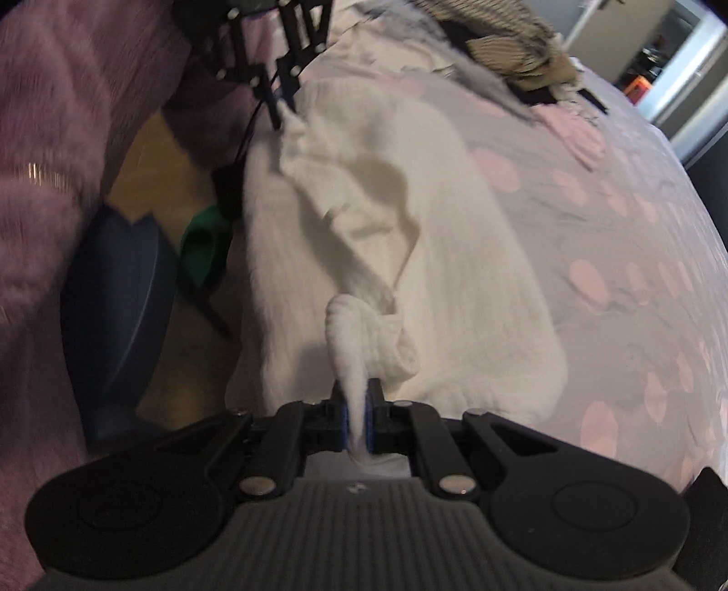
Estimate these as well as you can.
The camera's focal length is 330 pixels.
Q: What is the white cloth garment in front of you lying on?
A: The bed
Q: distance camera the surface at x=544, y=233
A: Estimated at 35.4cm.
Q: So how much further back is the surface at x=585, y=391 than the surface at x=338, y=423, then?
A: 18.9cm behind.
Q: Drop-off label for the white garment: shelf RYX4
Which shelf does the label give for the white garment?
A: The label gives shelf RYX4 for the white garment.
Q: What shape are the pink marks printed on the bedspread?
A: They are rounded, oval-like dots.
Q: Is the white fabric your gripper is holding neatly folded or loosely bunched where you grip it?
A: It is loosely bunched where you grip it.
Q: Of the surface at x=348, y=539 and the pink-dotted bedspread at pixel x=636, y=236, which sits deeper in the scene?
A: Looks like the pink-dotted bedspread at pixel x=636, y=236.
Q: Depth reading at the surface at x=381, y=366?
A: Looks like 14.9cm.
